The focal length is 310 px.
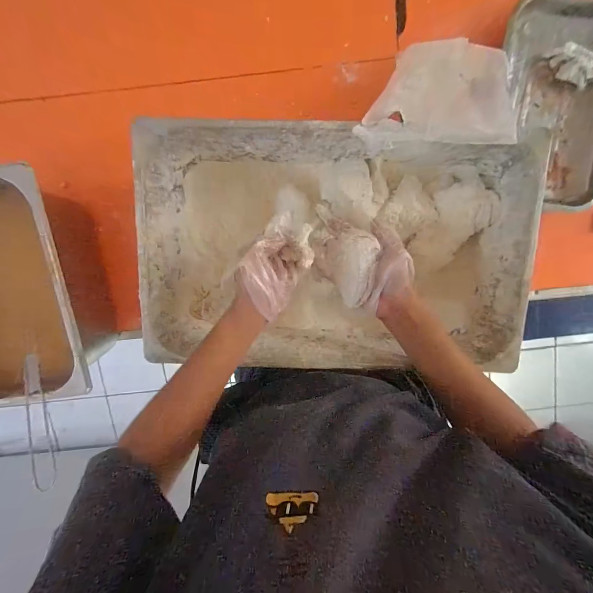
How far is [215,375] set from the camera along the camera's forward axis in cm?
36.8

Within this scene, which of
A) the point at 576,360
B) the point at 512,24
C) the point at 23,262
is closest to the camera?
the point at 512,24

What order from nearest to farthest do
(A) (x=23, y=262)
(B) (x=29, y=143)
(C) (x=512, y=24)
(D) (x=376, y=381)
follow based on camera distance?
(D) (x=376, y=381), (C) (x=512, y=24), (B) (x=29, y=143), (A) (x=23, y=262)

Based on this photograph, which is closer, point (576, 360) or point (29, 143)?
point (29, 143)

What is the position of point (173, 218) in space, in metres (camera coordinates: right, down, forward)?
(-0.188, -0.119, 0.473)

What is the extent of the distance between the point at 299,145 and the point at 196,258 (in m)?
0.252

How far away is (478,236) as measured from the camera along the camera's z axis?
493mm

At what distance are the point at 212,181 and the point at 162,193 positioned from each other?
0.096 metres

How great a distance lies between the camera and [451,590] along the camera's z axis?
0.692ft

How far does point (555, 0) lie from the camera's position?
1.459ft

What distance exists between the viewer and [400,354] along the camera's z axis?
44.9 centimetres

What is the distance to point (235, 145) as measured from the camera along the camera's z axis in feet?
1.428

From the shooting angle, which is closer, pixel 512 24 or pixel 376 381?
pixel 376 381

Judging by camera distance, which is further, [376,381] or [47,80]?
[47,80]

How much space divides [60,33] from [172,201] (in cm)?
35.7

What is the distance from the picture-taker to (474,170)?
48.4 cm

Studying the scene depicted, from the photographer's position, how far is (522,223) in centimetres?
41.6

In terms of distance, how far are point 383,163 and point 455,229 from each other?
0.150m

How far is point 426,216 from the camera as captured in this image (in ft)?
1.536

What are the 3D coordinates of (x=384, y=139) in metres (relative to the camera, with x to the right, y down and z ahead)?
(0.105, -0.187, 0.368)

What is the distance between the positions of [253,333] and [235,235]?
0.215 metres

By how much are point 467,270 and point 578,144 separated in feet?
0.905

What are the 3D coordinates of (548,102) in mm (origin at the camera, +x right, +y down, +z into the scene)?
(410, -316, 504)
